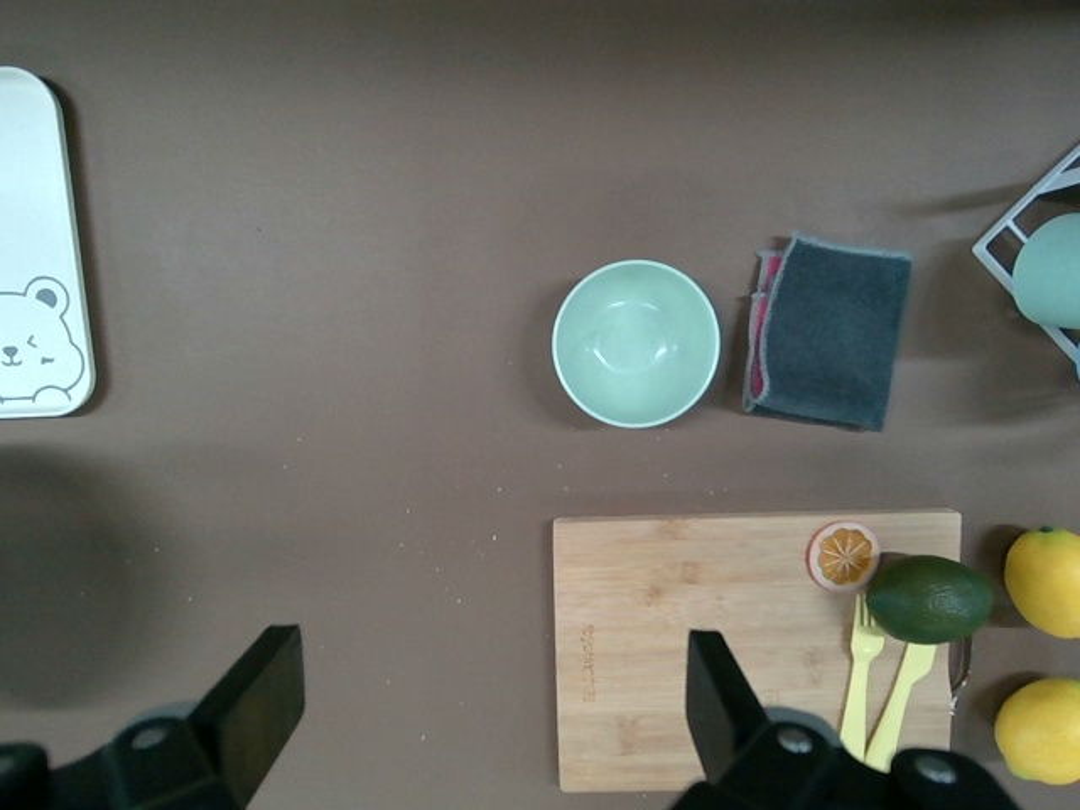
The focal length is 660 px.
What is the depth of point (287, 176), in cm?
51.1
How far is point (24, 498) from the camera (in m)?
0.544
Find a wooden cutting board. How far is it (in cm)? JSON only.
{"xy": [638, 581], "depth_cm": 52.9}
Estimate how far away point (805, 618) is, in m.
0.531
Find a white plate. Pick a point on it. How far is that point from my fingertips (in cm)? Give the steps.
Where the fingertips would meet: at (501, 645), depth ≈ 16.4 cm
White plate: at (46, 358), depth ≈ 52.5 cm
Ahead = object depth - fingertip depth = 52.5 - 16.4 = 36.1 cm
Right of the fingertips ≈ -39.3 cm
Down from the fingertips ≈ -10.0 cm
Straight-line distance = sqrt(ahead^2 + right^2 + down^2) = sqrt(36.1^2 + (-39.3)^2 + (-10.0)^2) = 54.3 cm
